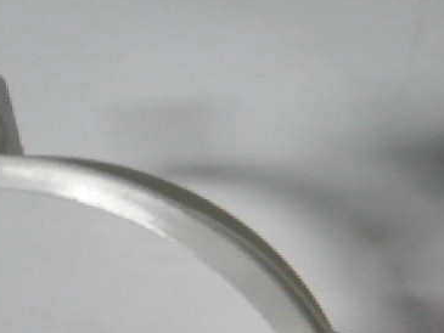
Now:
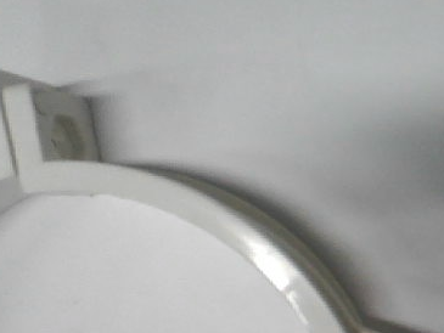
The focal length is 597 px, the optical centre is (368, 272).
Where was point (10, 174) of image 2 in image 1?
out of view
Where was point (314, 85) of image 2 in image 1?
[31, 126]
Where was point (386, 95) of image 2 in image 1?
[87, 136]
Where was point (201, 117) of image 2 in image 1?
out of view
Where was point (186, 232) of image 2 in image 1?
out of view
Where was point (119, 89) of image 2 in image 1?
out of view
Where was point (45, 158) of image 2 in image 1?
out of view
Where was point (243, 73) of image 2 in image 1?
out of view
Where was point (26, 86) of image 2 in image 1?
out of view
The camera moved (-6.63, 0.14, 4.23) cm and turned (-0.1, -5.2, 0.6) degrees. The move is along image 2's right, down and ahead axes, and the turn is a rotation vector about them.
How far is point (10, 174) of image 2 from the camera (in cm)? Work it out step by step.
Same point in image 1: out of view, so can't triangulate
Depth by eye ~ 12.3 cm
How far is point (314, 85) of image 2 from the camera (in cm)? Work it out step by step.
Same point in image 1: (31, 126)
Lens distortion: small
Corrected for the turn = (31, 126) rotated by (0.1, 5.2, -0.6) degrees = (98, 135)
Parallax in x = 98 - 314 = -216 px
Pixels from centre = 98 - 368 = -270 px
Depth = (focal length * move right - pixels from centre * move ahead) / parallax = (597 * (-6.63) - (-270) * 4.23) / (-216) = (-3958.11 - (-1142.1)) / (-216) = -2816.01 / (-216) = 13.0 cm
